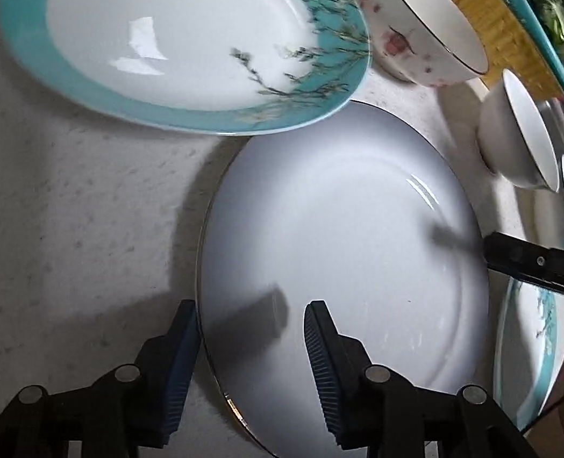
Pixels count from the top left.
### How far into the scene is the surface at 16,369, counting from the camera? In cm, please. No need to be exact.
Roughly 10cm.

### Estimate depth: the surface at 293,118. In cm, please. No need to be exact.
Roughly 15cm.

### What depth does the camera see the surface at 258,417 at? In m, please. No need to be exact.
Roughly 0.13m.

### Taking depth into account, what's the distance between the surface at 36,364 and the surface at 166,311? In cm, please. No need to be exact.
Roughly 7cm.

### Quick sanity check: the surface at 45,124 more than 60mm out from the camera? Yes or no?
Yes.

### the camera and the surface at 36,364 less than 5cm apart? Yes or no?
No.

